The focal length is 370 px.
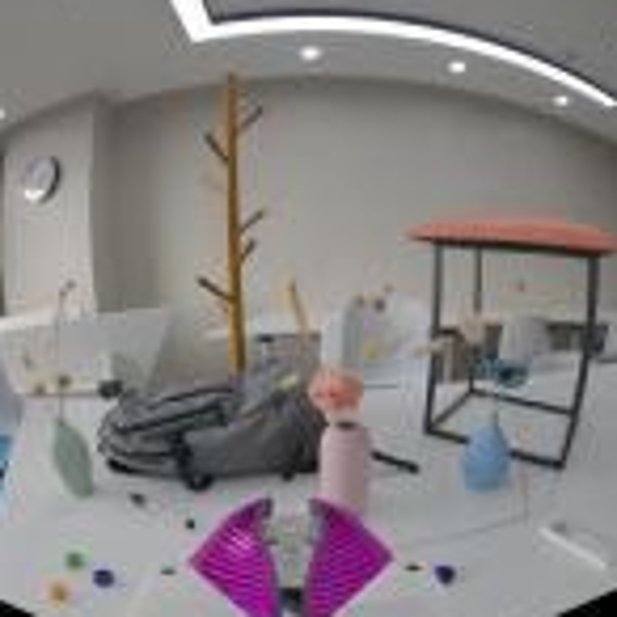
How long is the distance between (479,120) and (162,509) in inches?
131.46

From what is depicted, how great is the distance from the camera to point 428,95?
2566mm

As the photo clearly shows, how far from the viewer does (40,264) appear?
2212 mm

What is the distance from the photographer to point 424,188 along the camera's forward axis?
266.8 cm

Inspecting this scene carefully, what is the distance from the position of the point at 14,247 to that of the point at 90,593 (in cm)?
290.3

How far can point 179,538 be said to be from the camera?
445mm

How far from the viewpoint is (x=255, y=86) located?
251.7 centimetres

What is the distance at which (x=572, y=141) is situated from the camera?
2.633 m

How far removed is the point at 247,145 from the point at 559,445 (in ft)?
8.763

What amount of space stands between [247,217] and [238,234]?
1.549 m

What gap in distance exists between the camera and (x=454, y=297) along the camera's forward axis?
2794 millimetres

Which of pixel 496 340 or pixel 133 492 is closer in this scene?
pixel 133 492

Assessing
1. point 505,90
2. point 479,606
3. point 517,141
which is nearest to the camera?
point 479,606

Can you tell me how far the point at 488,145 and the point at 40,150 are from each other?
11.794 ft

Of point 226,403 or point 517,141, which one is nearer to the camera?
point 226,403

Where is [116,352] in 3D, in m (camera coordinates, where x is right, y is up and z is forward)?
(-0.844, -0.174, 1.464)

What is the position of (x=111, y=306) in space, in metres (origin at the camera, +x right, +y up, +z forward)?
(-1.496, 0.056, 2.552)

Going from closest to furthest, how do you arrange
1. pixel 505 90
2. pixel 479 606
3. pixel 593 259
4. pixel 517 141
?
pixel 479 606 → pixel 593 259 → pixel 505 90 → pixel 517 141

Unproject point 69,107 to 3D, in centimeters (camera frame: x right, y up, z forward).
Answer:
(-179.7, 165.0, 206.6)

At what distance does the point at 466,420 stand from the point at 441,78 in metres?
2.727

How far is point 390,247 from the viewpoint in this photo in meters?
2.719

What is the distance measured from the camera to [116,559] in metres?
0.376

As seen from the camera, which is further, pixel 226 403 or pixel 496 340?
pixel 496 340
